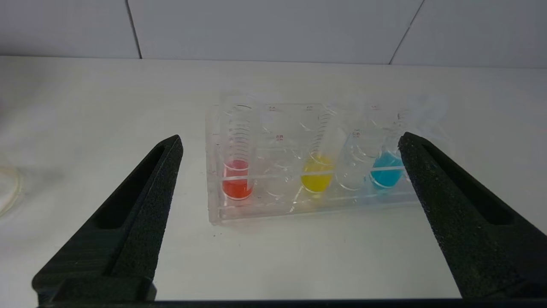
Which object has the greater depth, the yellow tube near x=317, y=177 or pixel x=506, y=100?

Pixel x=506, y=100.

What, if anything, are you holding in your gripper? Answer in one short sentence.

Your gripper is open and isn't holding anything.

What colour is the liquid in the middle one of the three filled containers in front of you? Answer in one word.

Yellow

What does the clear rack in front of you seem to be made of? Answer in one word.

Plastic

